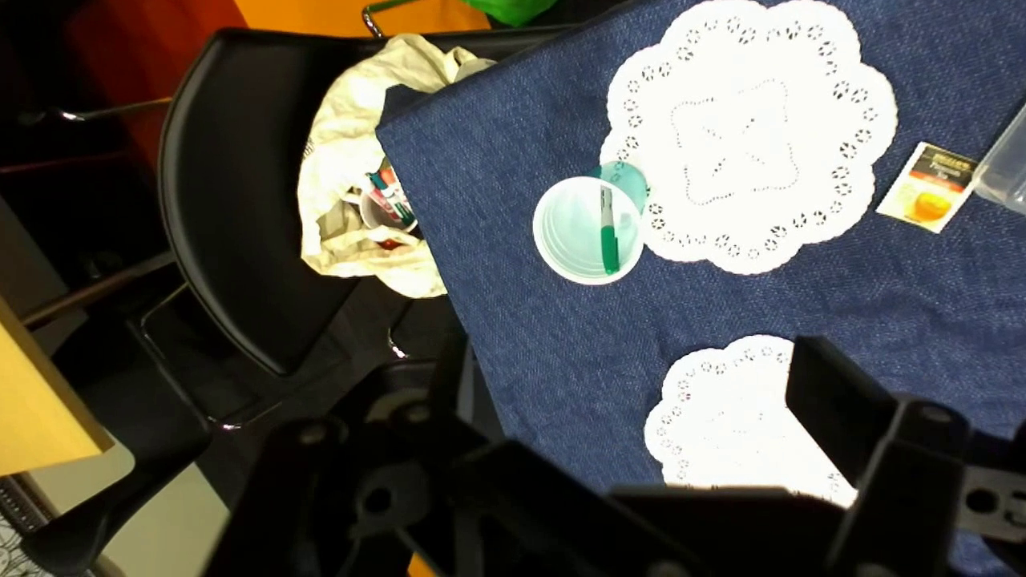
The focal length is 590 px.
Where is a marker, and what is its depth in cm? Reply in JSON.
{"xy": [607, 228], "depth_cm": 52.3}
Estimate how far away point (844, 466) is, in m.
0.13
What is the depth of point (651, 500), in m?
0.10
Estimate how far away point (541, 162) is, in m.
0.61
